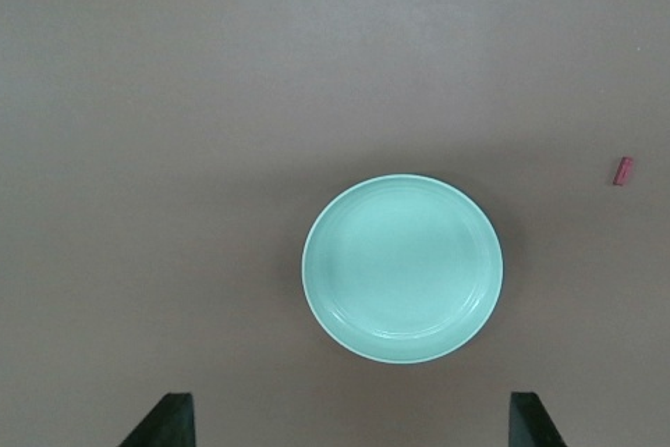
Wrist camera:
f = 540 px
**Question:** gripper axis vs the pale mint-green plate at (403,263): inside 19 millimeters?
**Answer:** Nope.

**Question:** Forward distance along the approach axis, fingertips to the pale mint-green plate at (403,263)?
**Answer:** 384 millimeters.

